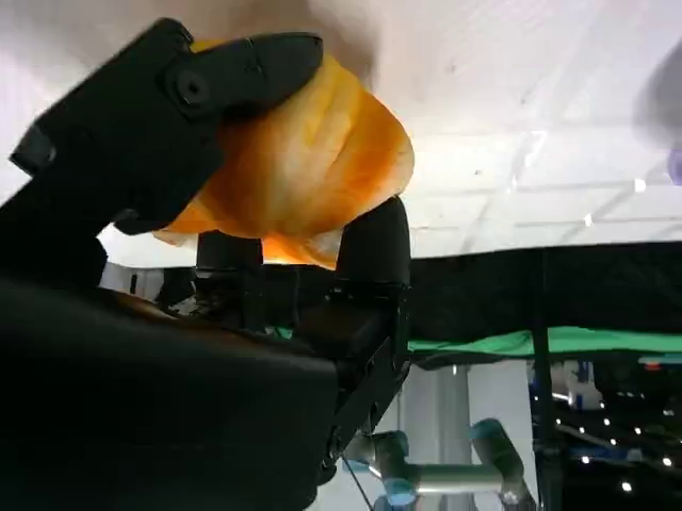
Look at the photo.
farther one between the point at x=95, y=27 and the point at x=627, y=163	The point at x=627, y=163.
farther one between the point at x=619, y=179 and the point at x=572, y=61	The point at x=619, y=179.
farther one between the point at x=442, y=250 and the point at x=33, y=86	The point at x=442, y=250.
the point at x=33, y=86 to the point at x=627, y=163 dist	30.6cm.
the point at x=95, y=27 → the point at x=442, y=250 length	37.6cm.
